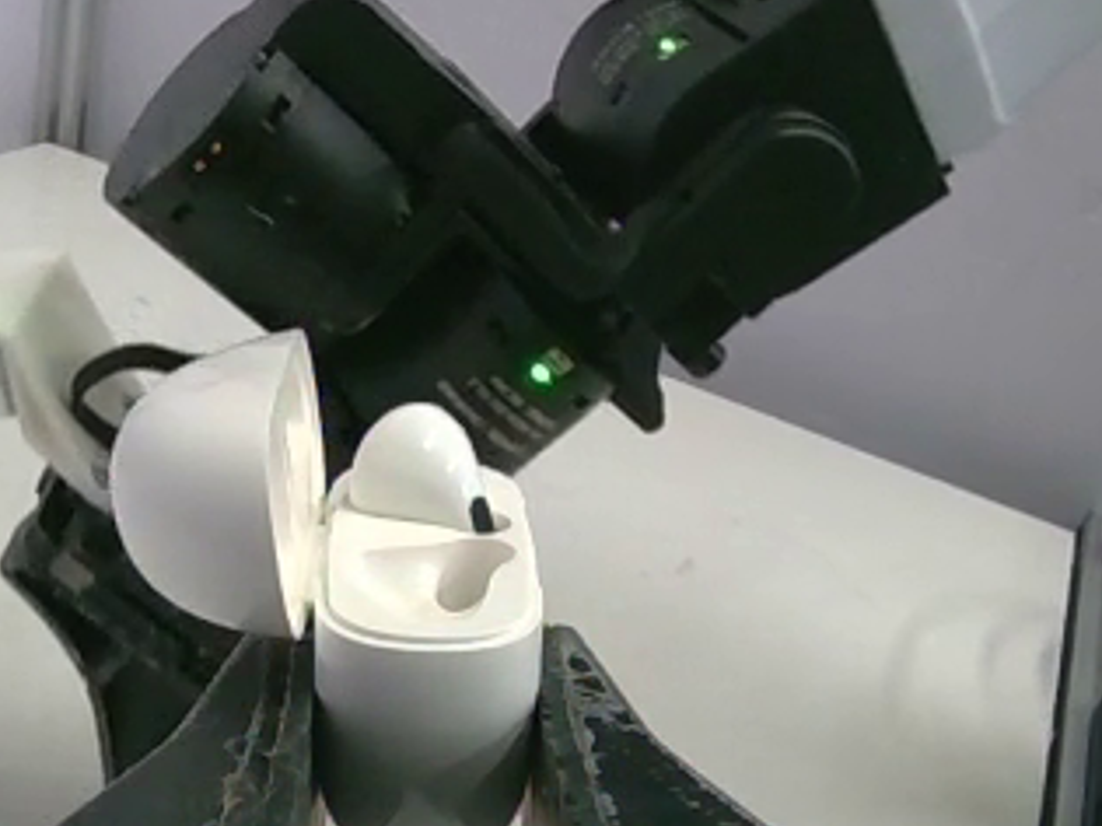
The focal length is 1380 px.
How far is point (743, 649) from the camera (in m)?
0.578
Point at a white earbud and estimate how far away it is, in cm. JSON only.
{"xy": [418, 470], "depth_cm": 13.5}
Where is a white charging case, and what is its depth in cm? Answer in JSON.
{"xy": [425, 617], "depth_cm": 11.9}
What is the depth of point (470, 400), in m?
0.315
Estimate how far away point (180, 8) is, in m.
0.918
